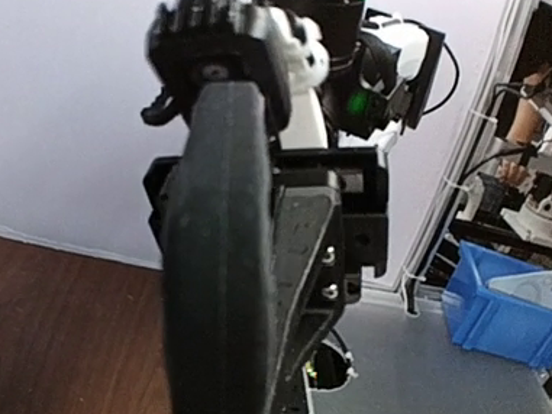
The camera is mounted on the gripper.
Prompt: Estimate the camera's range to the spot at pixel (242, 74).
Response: roughly 14.1 cm

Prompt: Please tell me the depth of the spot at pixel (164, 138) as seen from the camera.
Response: roughly 67.3 cm

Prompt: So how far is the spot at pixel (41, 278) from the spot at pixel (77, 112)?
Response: roughly 24.0 cm

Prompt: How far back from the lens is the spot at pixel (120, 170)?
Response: roughly 68.6 cm

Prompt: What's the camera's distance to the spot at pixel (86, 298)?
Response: roughly 59.2 cm

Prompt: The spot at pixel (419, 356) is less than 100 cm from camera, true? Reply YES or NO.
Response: YES

